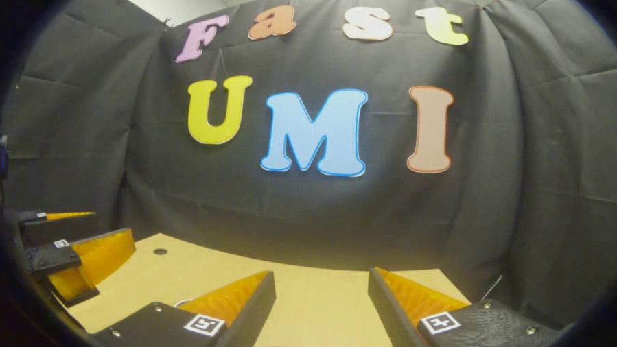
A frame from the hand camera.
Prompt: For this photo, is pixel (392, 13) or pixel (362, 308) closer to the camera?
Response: pixel (362, 308)

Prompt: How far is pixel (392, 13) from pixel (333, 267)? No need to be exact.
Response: around 1138 mm

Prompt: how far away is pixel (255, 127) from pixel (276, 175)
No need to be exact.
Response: around 212 mm

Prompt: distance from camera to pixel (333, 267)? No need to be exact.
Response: around 691 mm

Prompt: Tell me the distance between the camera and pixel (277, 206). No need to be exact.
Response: around 739 mm

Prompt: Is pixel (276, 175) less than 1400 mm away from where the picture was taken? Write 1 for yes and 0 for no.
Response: 1

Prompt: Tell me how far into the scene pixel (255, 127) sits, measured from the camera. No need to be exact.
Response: around 758 mm

